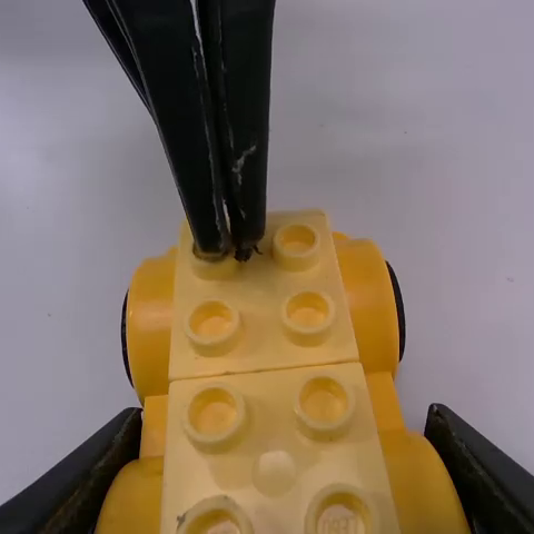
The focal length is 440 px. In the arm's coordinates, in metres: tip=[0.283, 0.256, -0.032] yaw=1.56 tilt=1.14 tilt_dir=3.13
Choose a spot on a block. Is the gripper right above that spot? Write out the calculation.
Block: pixel (275, 451)
Going straight down, the gripper lands at: (288, 432)
Gap right in the image ~ -0.001 m
Gap up in the image ~ -0.013 m
Image right, in the arm's axes = (cos(yaw), sin(yaw)) = (cos(1.56), sin(1.56)) = (0.011, 1.000)
Image up, in the arm's axes = (-sin(yaw), cos(yaw)) = (-1.000, 0.011)
Move = gap right * image right + gap up * image up = -0.001 * (0.011, 1.000) + (-0.013) * (-1.000, 0.011) = (0.013, -0.001) m
Target = tip + move = (0.283, 0.256) + (0.013, -0.001) = (0.296, 0.255) m
Distance to move = sqrt(0.013**2 + (-0.001)**2) = 0.013 m
Lined up (within 0.02 m)? 0.013 < 0.02, so yes
